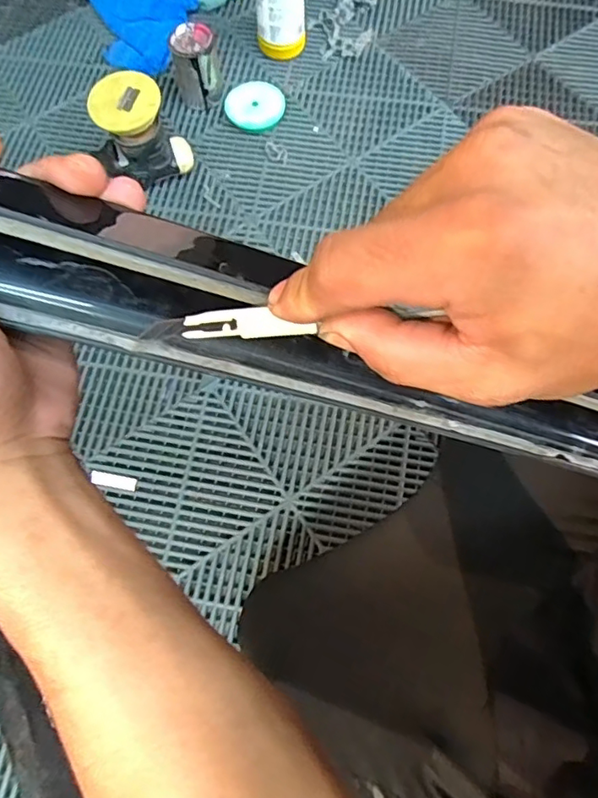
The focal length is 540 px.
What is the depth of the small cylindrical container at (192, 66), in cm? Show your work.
Edges: (190, 21), (205, 110)
Physical size ≈ 14.8 cm
Size in pixels = √((205 - 190)² + (110 - 21)²) = 90 px
Distance from the camera = focal length · physical size / size in pixels = 540 · 14.8 / 90 = 88.8 cm
